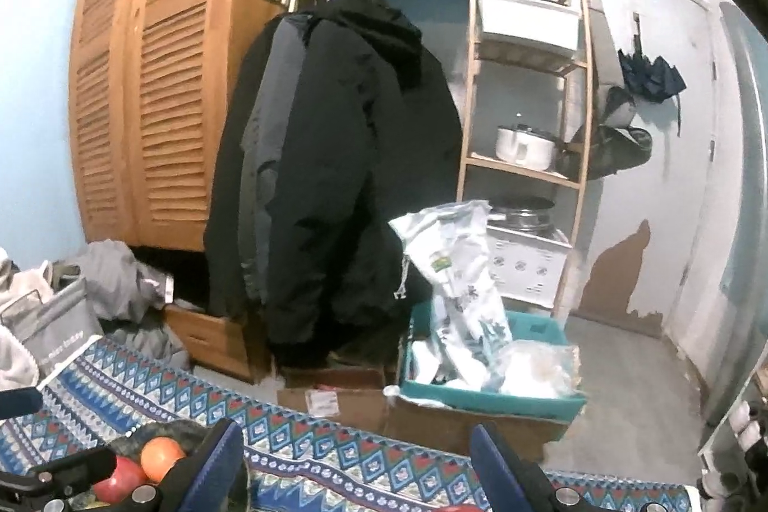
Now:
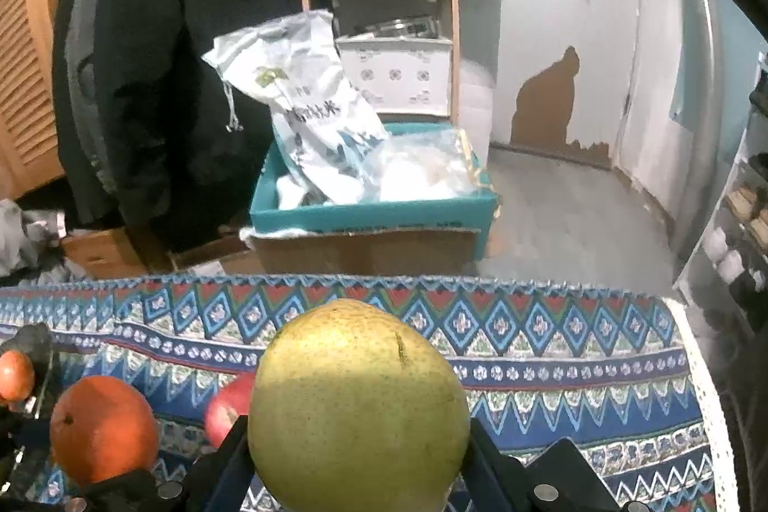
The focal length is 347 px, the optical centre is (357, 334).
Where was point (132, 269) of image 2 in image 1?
[234, 363]
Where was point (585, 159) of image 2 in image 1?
[640, 328]
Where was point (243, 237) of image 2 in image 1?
[388, 393]
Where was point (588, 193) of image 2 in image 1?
[638, 364]
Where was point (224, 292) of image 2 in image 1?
[408, 459]
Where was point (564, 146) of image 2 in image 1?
[624, 315]
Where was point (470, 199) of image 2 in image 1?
[569, 400]
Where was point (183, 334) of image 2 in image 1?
[371, 484]
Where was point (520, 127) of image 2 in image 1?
[590, 295]
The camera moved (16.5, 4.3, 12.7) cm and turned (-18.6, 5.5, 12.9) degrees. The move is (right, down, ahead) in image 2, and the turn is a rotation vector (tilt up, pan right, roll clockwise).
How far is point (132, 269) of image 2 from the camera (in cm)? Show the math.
Match in image 1: (234, 363)
Lens distortion: too large to triangulate
Estimated depth ≈ 81.6 cm
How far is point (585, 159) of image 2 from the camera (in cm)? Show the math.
Match in image 1: (640, 328)
Lens distortion: too large to triangulate
Estimated depth ≈ 125.7 cm
